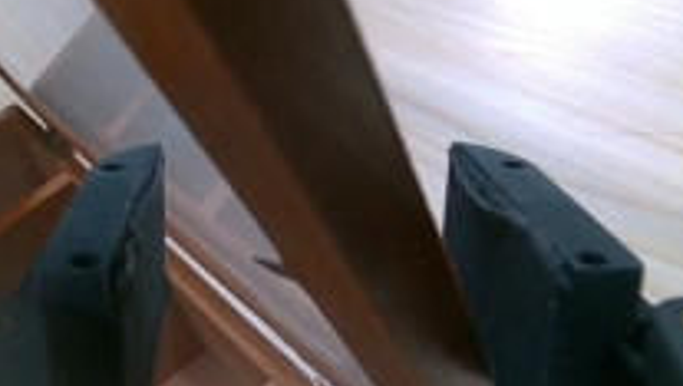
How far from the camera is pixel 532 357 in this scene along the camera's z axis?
0.270 feet

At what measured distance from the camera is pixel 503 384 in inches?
3.54

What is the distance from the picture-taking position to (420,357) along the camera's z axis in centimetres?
8.0

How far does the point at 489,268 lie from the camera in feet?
0.30

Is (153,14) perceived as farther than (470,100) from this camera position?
No

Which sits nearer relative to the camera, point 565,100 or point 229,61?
point 229,61

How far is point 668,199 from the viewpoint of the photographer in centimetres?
27.8

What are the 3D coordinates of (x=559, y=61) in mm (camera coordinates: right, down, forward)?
(97, -60, 337)

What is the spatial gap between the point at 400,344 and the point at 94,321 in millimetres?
32

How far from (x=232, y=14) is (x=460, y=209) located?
6.1 cm

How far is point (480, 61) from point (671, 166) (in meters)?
0.10

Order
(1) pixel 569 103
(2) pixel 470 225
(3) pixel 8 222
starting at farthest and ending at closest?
(1) pixel 569 103
(3) pixel 8 222
(2) pixel 470 225

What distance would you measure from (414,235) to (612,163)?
0.24 meters

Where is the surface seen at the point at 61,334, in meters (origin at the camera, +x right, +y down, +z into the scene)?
(-0.029, 0.015, 0.071)

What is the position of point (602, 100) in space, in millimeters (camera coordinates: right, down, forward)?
(108, -39, 316)

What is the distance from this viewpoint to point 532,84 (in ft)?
1.08

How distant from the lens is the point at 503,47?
1.147ft

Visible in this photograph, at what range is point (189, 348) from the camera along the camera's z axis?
258 mm

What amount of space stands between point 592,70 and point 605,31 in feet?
0.09

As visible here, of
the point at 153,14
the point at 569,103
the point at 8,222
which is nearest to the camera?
the point at 153,14

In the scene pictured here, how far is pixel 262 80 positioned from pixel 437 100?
0.29 meters

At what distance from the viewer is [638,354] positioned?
0.253 feet
